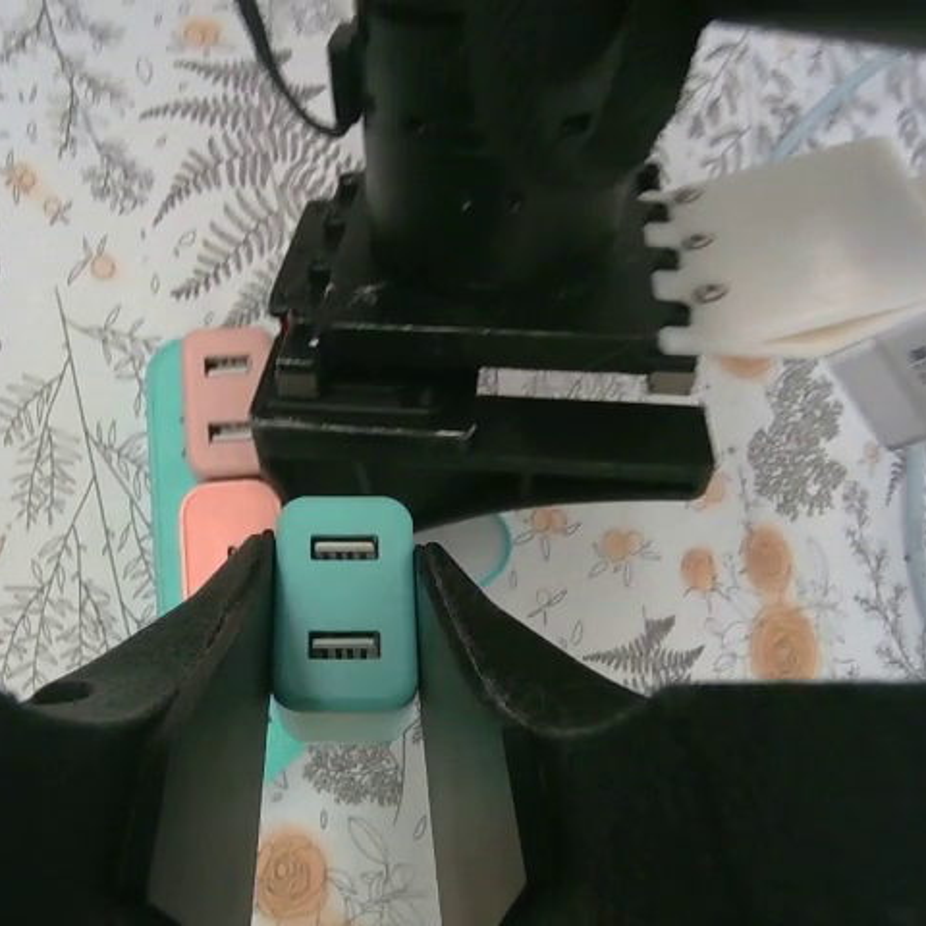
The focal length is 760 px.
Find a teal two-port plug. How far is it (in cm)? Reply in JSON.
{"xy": [344, 579], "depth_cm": 13.3}
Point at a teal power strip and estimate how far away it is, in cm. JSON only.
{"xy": [172, 477], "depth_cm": 24.2}
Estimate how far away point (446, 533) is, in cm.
24.7
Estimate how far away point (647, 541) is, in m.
0.328
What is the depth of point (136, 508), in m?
0.266
